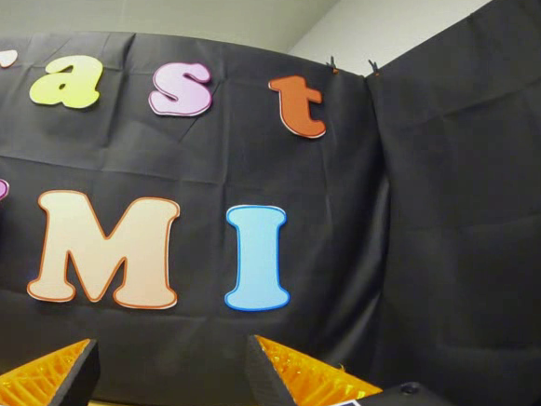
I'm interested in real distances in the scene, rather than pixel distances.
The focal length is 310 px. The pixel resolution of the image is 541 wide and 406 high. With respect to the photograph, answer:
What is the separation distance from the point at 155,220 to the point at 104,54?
2.309ft

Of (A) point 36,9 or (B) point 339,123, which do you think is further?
(A) point 36,9

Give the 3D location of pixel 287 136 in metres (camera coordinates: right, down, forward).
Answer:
(0.063, -0.241, 0.959)

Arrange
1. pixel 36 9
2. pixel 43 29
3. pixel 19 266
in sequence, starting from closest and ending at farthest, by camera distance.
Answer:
pixel 19 266, pixel 36 9, pixel 43 29

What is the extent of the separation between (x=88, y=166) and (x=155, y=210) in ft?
0.739

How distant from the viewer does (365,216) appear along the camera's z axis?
3.263 feet

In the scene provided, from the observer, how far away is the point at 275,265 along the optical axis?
2.635ft

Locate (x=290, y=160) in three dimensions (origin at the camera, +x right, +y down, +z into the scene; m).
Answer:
(0.065, -0.148, 0.936)

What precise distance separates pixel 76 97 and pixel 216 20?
1932 millimetres

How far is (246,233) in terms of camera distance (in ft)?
2.624

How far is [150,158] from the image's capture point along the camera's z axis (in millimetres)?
753

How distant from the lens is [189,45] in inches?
37.75

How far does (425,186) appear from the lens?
36.35 inches

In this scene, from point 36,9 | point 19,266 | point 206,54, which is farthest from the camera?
point 36,9

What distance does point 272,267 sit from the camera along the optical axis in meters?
0.797

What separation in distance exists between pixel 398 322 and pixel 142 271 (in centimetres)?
82.4

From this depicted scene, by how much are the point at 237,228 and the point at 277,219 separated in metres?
0.121

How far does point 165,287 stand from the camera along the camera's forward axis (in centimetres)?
66.6

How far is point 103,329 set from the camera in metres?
0.569

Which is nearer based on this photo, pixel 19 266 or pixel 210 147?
pixel 19 266

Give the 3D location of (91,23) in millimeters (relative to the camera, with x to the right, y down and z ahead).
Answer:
(-1354, -1803, 1814)

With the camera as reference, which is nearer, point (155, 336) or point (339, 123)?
point (155, 336)

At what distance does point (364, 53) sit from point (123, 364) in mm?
2022
